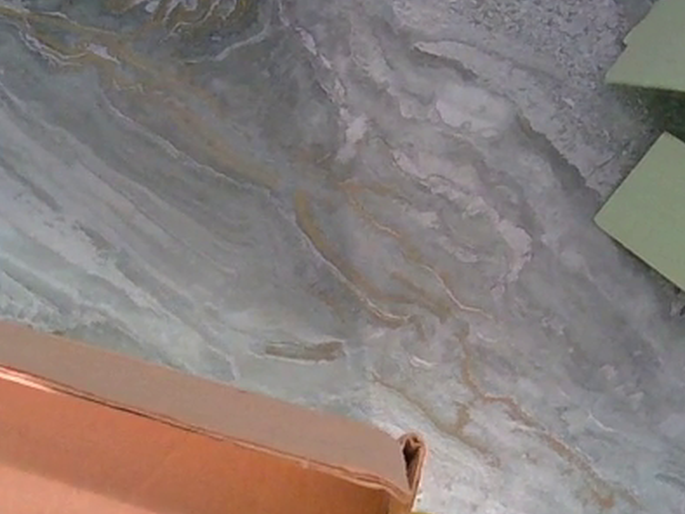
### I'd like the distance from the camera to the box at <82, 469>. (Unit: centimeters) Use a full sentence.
The box at <82, 469> has a depth from the camera of 11.1 cm.

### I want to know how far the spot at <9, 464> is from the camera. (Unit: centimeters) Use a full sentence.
In this image, the depth of the spot at <9, 464> is roughly 11.0 cm.

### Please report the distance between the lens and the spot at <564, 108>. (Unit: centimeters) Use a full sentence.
Looking through the camera, the spot at <564, 108> is about 21.5 cm away.

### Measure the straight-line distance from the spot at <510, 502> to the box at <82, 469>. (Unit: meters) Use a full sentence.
The direct distance between the spot at <510, 502> and the box at <82, 469> works out to 0.138 m.

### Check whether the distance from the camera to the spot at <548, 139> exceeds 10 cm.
Yes

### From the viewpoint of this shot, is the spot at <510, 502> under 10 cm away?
No

